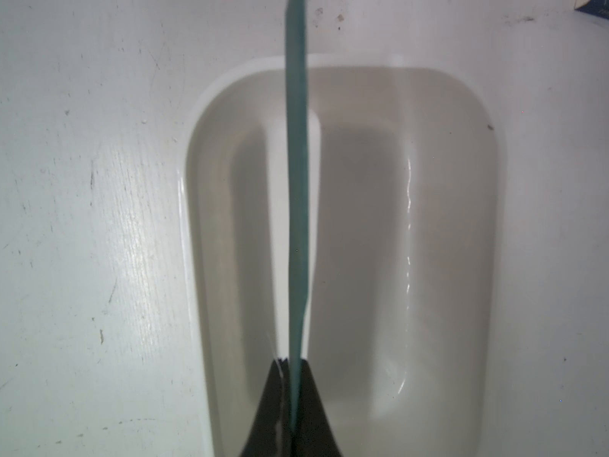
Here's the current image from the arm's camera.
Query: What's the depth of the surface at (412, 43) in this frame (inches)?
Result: Roughly 7.3 inches.
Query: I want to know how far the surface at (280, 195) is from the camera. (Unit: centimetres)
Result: The camera is 18.1 centimetres from the surface at (280, 195).
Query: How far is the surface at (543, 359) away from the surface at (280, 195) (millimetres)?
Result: Just about 274 millimetres.
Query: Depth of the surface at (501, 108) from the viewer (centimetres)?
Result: 20.6 centimetres.
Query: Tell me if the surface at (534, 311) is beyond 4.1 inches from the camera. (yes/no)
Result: Yes
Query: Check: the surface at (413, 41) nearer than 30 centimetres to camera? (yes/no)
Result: Yes
